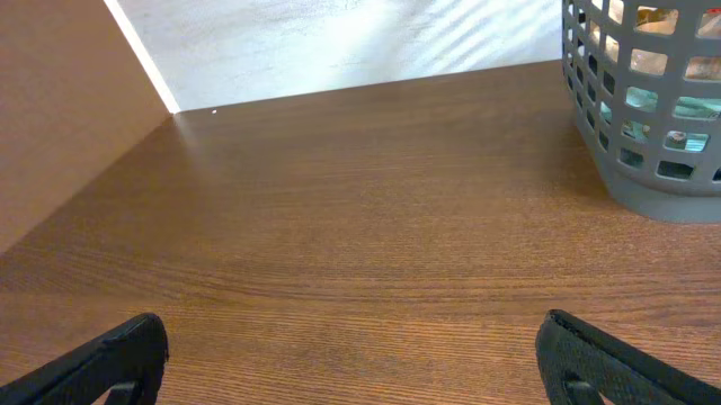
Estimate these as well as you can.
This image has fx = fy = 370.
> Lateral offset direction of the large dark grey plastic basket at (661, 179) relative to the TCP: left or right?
right
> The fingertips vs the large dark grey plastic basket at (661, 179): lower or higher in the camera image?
lower
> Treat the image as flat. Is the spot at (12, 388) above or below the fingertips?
below
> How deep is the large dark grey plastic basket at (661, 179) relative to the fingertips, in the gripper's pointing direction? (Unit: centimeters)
15.1
